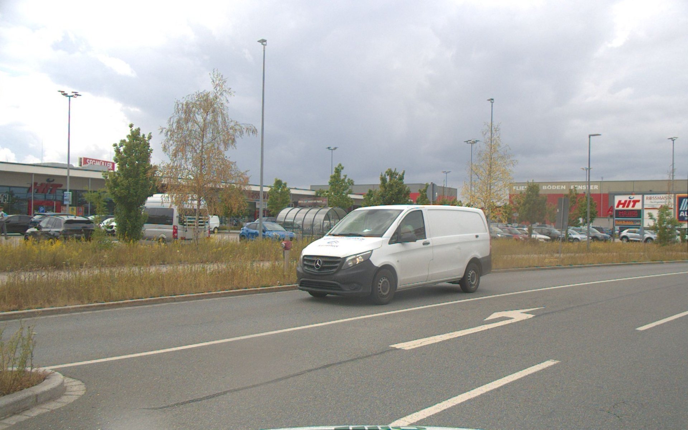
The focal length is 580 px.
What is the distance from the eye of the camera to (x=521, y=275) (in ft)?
58.9

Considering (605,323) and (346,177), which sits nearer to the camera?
(605,323)

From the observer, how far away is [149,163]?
2451 centimetres

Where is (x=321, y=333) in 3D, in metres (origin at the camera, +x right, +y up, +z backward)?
(-0.38, -1.58, -7.88)

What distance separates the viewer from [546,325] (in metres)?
8.57

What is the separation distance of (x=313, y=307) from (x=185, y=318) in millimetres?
2231

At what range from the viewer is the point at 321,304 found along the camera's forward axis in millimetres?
10608

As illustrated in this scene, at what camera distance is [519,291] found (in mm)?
12663

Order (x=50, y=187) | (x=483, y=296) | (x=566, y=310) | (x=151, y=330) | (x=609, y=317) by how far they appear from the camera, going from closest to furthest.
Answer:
(x=151, y=330) → (x=609, y=317) → (x=566, y=310) → (x=483, y=296) → (x=50, y=187)

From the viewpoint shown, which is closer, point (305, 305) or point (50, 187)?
point (305, 305)

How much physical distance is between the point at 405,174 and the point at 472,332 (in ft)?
94.0

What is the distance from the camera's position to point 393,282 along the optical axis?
11.0 meters

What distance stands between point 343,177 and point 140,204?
2914 cm

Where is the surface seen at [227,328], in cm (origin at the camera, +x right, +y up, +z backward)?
(-168, -154, -798)

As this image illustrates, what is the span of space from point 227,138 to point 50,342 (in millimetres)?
13960

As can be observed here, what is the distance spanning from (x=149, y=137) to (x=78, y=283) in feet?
46.0

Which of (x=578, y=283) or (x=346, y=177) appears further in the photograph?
(x=346, y=177)

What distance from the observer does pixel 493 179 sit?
3247 centimetres

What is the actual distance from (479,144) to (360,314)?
25.4 metres

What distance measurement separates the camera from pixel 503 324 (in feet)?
28.4

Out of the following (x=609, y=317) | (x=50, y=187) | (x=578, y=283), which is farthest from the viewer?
(x=50, y=187)

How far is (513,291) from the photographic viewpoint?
42.9ft

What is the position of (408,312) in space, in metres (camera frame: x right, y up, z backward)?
(0.98, -1.60, -9.60)
